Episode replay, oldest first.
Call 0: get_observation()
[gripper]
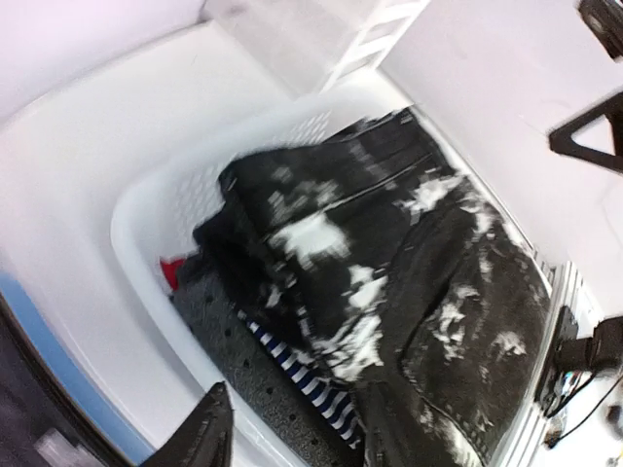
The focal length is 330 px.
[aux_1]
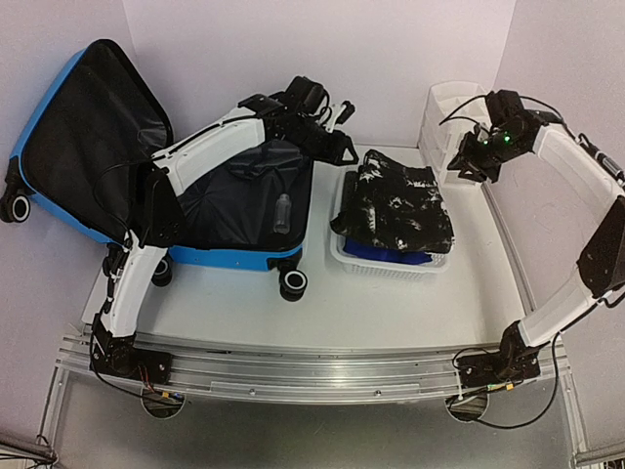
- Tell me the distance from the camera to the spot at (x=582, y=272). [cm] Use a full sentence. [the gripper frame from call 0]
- The spot at (x=582, y=272) lies at roughly 48.7 cm from the camera.
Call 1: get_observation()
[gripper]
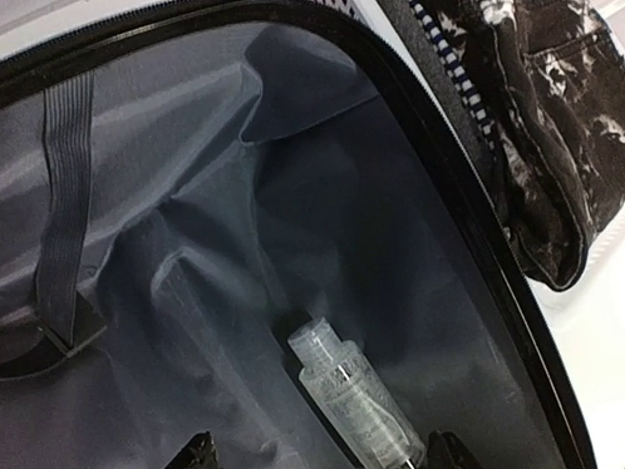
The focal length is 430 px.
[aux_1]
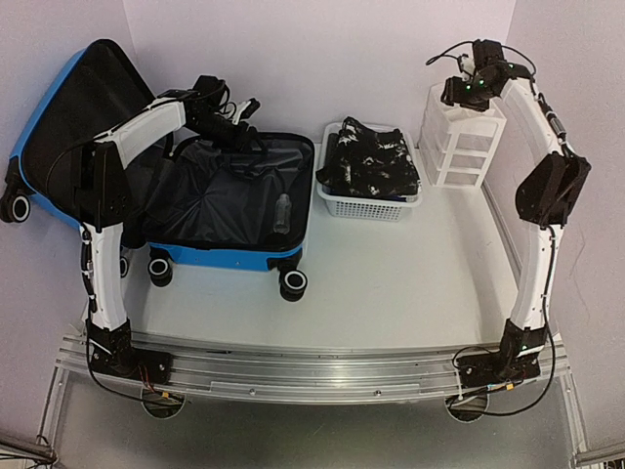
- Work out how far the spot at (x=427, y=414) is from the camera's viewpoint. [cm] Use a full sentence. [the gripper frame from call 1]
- The camera depth at the spot at (x=427, y=414) is 25.2 cm.
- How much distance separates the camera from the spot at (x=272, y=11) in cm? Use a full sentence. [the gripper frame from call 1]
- The camera is separated from the spot at (x=272, y=11) by 17.8 cm.
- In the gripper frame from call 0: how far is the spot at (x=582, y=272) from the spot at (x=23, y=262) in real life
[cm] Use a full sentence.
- The estimated distance from the spot at (x=582, y=272) to the spot at (x=23, y=262) is 85.2 cm.
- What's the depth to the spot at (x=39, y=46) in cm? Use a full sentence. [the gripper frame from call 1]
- The spot at (x=39, y=46) lies at roughly 13.4 cm from the camera.
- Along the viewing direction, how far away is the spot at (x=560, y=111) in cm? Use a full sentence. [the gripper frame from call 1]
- From the lens, the spot at (x=560, y=111) is about 24.5 cm away.
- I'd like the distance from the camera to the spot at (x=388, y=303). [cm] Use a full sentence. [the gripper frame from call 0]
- The distance between the lens and the spot at (x=388, y=303) is 17.0 cm.
